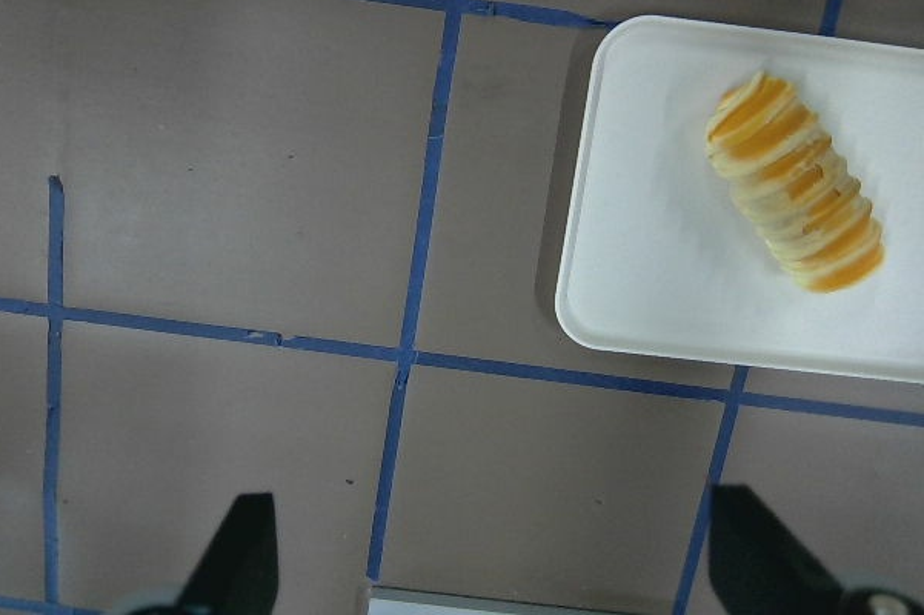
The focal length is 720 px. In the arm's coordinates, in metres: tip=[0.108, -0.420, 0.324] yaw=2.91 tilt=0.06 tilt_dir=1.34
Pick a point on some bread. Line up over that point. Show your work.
Bread: pixel (767, 145)
Going straight down, the gripper lands at: (453, 249)
Gap right in the image ~ 0.190 m
Gap up in the image ~ 0.067 m
Image right, in the arm's axes = (cos(yaw), sin(yaw)) = (cos(2.91), sin(2.91)) = (-0.973, 0.230)
Image up, in the arm's axes = (-sin(yaw), cos(yaw)) = (-0.230, -0.973)
Move = gap right * image right + gap up * image up = 0.190 * (-0.973, 0.230) + 0.067 * (-0.230, -0.973) = (-0.200, -0.021) m
New position = tip + move = (0.108, -0.420) + (-0.200, -0.021) = (-0.092, -0.441) m
Distance to move = sqrt((-0.200)**2 + (-0.021)**2) = 0.201 m
Lined up before the move (within 0.02 m)? 0.201 >= 0.02, so no
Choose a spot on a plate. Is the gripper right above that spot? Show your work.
Plate: pixel (666, 275)
Going straight down, the gripper lands at: (453, 249)
Gap right in the image ~ 0.145 m
Gap up in the image ~ -0.021 m
Image right, in the arm's axes = (cos(yaw), sin(yaw)) = (cos(2.91), sin(2.91)) = (-0.973, 0.230)
Image up, in the arm's axes = (-sin(yaw), cos(yaw)) = (-0.230, -0.973)
Move = gap right * image right + gap up * image up = 0.145 * (-0.973, 0.230) + (-0.021) * (-0.230, -0.973) = (-0.136, 0.054) m
New position = tip + move = (0.108, -0.420) + (-0.136, 0.054) = (-0.028, -0.366) m
Distance to move = sqrt((-0.136)**2 + 0.054**2) = 0.146 m
Lined up (within 0.02 m)? 0.146 >= 0.02, so no
